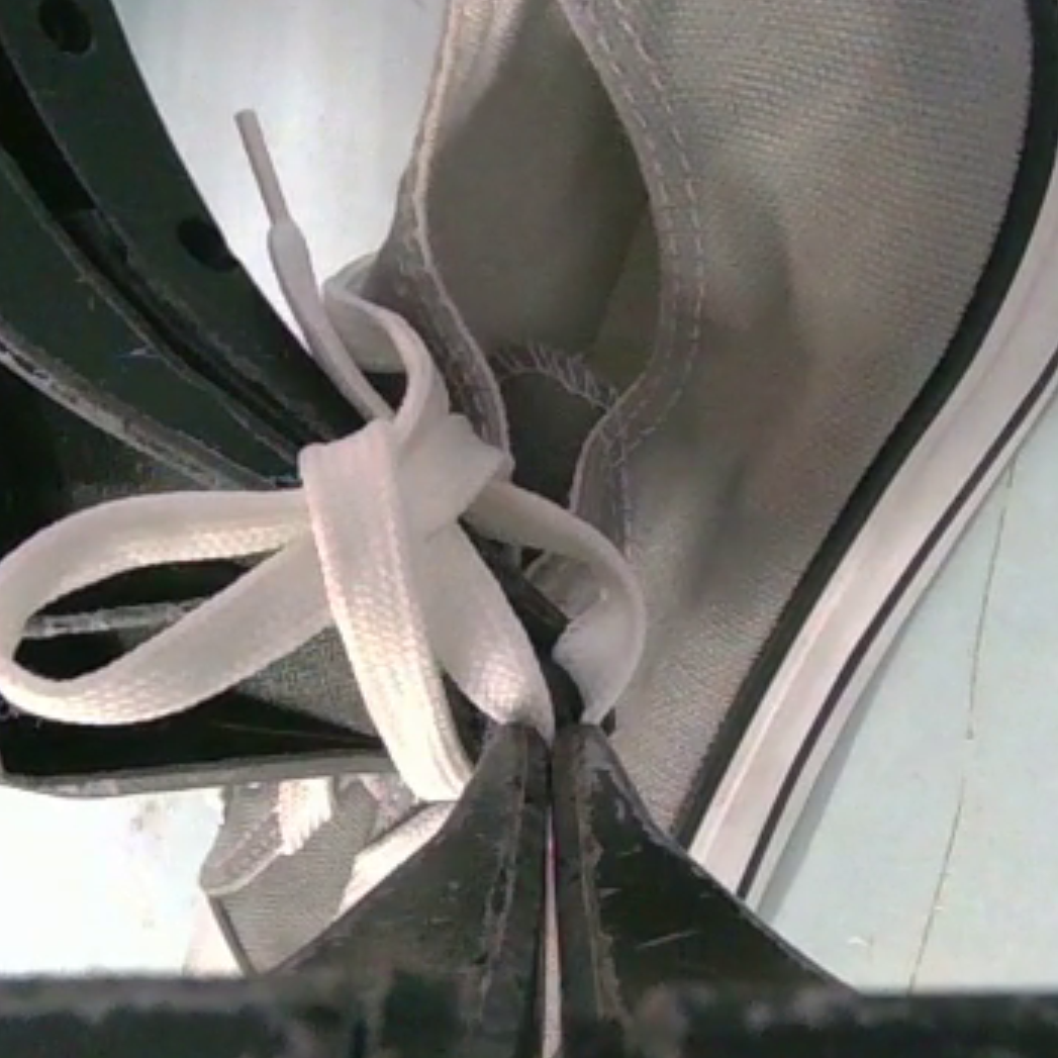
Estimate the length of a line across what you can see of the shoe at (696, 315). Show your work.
Actual span ≈ 7.6 cm
Opposite edges: (416, 152), (987, 485)
Span in the image = sqrt((987 - 416)^2 + (485 - 152)^2) = 661 px
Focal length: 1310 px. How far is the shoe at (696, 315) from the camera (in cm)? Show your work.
Depth = focal length * actual span / span in the image = 1310 * 7.6 / 661 = 15.1 cm
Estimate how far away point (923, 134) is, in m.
0.128
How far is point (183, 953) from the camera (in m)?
0.348
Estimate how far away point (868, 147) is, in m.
0.129
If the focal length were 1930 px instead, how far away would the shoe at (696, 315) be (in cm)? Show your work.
Depth = focal length * actual span / span in the image = 1930 * 7.6 / 661 = 22.2 cm
